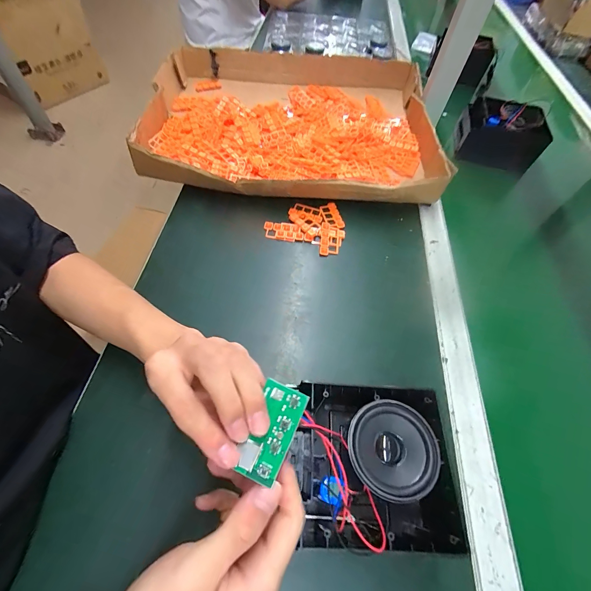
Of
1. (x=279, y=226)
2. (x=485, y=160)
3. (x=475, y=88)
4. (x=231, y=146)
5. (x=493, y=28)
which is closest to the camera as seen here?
(x=279, y=226)

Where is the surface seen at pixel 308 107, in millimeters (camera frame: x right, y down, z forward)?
(26, -385, 616)

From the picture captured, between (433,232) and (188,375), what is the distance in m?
0.440

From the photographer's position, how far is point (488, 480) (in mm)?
301

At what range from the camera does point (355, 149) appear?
543 millimetres

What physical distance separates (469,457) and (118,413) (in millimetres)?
371

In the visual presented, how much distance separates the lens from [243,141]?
53.8 cm

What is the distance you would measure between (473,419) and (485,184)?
20.93 inches

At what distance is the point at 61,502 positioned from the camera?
26.3cm

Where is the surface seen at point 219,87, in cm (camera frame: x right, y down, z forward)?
(-16.0, -43.7, 63.3)

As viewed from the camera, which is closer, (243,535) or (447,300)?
(243,535)

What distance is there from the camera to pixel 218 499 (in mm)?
215

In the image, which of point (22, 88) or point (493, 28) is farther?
point (22, 88)

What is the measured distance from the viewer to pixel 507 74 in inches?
41.58

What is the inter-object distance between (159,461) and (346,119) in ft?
2.113

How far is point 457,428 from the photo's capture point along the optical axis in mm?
328

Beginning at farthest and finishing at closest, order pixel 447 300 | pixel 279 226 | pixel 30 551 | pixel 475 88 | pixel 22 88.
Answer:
pixel 22 88
pixel 475 88
pixel 279 226
pixel 447 300
pixel 30 551

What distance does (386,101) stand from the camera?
653 mm

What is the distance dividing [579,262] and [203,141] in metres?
0.819

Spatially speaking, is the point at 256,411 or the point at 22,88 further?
the point at 22,88

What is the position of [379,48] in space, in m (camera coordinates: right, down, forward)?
(0.216, -0.636, 0.771)

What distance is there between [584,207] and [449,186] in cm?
28.2

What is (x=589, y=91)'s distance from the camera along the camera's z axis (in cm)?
83.1
